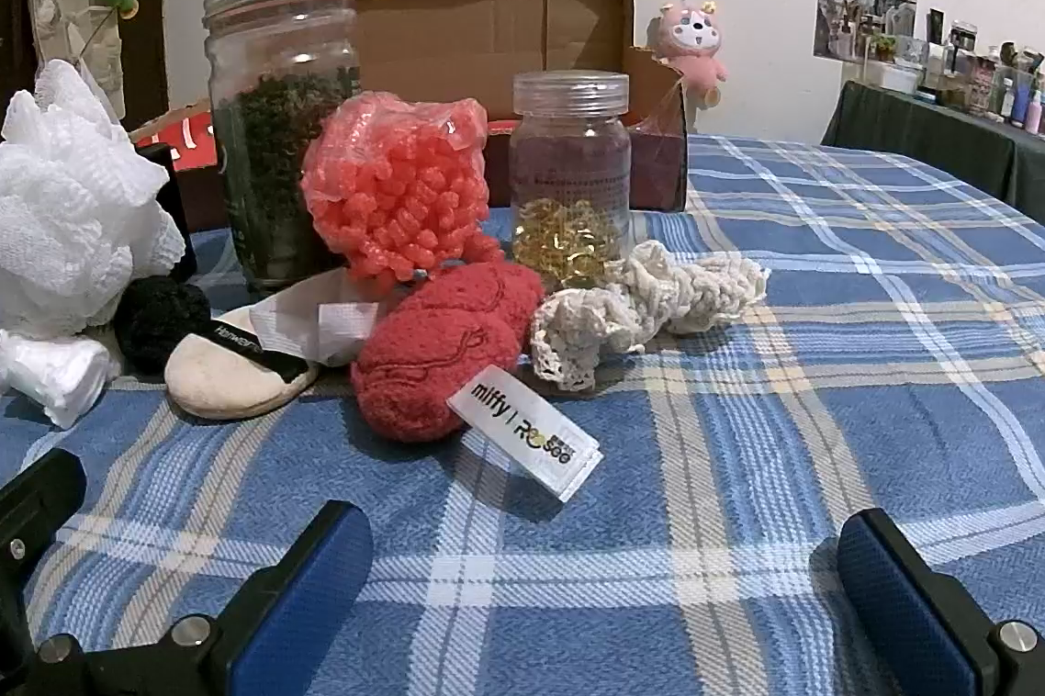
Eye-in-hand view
**To get the tag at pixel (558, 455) over to the black pom, would it have to go right or left in the image?
A. left
B. right**
A

**Looking at the frame, which way is the red fluffy soft toy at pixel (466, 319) from the tag, up or down?
A. up
B. down**
A

**Benchmarked against the tag, is the cardboard box at pixel (451, 41) farther or closer from the viewer's standpoint?
A. farther
B. closer**
A

**relative to the beige puff, is the tag left or right in the picture?
A. left
B. right**
B

**Which way, closer to the camera or farther from it, must the black pom be carried to arrive at the cardboard box at pixel (451, 41)?
A. farther
B. closer**
A

